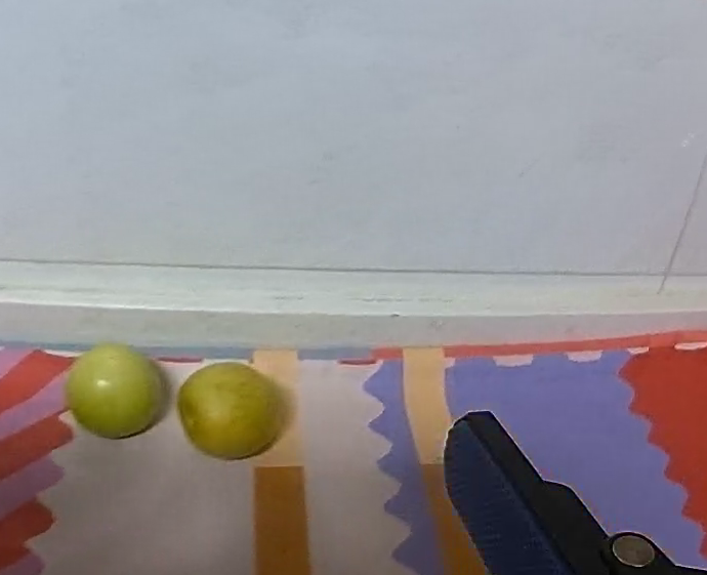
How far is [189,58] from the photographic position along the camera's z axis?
27.4 cm

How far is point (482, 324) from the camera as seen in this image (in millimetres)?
376

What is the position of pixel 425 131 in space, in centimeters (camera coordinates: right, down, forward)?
(3.8, -7.8, 31.5)

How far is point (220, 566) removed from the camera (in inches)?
10.31

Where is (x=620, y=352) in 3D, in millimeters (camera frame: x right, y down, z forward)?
(181, 45, 399)

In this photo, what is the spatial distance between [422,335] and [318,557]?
0.148 metres

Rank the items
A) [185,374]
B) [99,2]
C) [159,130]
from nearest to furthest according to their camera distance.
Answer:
1. [99,2]
2. [159,130]
3. [185,374]

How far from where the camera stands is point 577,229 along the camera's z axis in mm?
365

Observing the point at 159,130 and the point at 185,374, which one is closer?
the point at 159,130

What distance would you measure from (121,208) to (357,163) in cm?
12.6

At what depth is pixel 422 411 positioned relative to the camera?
1.174 feet

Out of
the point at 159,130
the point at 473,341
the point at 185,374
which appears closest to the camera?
the point at 159,130

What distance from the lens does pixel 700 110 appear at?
1.081ft

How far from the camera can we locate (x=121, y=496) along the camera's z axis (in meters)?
0.282

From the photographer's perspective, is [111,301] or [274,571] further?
[111,301]

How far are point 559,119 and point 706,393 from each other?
219mm

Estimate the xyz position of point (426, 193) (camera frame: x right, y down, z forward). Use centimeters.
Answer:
(4.0, -5.0, 33.7)

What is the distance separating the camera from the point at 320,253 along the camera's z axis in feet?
1.148

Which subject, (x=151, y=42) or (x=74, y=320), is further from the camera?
(x=74, y=320)

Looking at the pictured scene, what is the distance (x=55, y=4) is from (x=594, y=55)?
0.272 metres

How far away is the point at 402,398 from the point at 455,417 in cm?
3.3

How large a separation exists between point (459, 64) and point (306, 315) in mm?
158

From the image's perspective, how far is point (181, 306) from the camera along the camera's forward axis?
1.120ft
